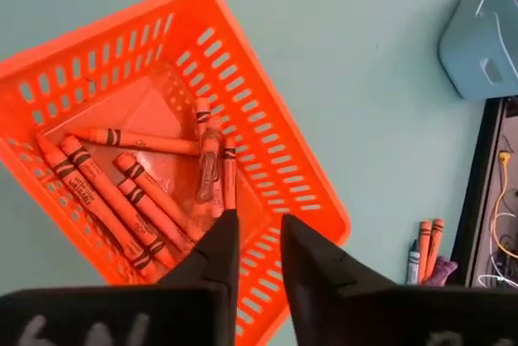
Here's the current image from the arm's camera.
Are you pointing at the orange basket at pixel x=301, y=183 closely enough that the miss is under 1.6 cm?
no
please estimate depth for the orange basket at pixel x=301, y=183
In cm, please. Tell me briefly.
Maybe 17.8 cm.
